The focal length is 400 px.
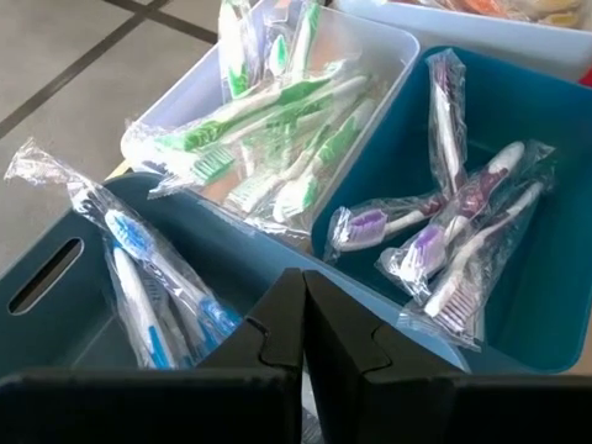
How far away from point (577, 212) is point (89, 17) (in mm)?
2195

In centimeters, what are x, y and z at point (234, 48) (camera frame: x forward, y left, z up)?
(27.4, 4.2, 12.0)

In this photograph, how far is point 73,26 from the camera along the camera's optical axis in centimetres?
180.5

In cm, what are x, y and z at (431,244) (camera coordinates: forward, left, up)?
(17.7, -5.8, -1.0)

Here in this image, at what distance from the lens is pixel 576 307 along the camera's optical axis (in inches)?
7.63

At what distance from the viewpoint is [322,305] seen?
8.4 centimetres

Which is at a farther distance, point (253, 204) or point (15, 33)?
point (15, 33)

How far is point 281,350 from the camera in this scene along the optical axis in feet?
0.209

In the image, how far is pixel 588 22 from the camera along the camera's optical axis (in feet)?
1.062

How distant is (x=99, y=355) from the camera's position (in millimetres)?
231

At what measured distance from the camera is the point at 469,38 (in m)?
0.280

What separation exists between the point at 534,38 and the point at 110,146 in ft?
4.723

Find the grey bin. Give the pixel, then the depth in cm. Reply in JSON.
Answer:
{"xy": [9, 322], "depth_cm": 18.4}

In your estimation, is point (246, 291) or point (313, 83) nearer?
point (246, 291)

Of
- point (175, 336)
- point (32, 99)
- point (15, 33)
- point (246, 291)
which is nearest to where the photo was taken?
point (175, 336)

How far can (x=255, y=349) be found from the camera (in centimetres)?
6.4

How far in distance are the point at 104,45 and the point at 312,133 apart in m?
1.867

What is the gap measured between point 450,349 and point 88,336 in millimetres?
203
